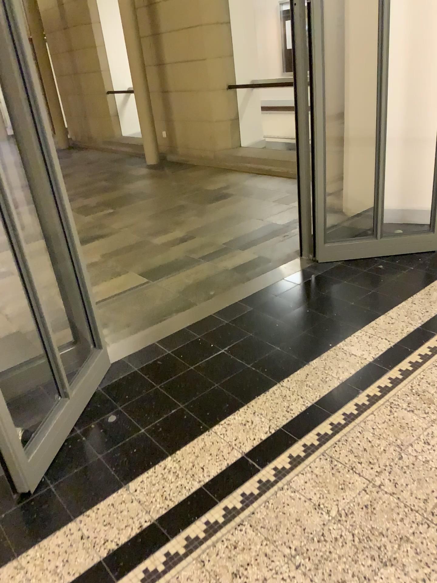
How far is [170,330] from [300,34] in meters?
1.87

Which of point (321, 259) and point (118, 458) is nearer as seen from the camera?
point (118, 458)

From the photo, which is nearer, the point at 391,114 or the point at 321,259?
the point at 321,259

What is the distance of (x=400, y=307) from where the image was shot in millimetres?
2652

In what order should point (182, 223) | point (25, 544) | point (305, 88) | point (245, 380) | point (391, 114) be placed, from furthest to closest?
1. point (182, 223)
2. point (391, 114)
3. point (305, 88)
4. point (245, 380)
5. point (25, 544)

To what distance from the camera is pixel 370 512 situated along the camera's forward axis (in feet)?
5.10

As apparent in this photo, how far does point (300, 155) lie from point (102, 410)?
1.99m

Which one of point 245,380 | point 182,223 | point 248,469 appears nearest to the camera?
point 248,469

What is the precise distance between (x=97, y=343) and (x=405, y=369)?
4.82 feet

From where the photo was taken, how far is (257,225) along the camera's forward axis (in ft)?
13.8

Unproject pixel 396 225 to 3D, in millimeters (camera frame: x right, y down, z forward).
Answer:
(1332, -445, 3619)

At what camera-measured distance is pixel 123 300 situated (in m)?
3.13

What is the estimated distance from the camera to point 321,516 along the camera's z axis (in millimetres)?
1561

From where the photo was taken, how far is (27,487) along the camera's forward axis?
1782 millimetres

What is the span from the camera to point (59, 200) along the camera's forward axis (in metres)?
2.17

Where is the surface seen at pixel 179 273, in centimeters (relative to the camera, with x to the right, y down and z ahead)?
(-27, -8, 345)

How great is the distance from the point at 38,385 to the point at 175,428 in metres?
0.62

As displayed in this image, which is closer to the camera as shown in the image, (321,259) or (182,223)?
(321,259)

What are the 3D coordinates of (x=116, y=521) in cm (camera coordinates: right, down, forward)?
(-34, 80, 164)

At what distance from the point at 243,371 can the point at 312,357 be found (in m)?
0.34

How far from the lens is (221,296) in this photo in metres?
3.05

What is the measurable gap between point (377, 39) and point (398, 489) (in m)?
2.35

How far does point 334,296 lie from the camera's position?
9.38 ft
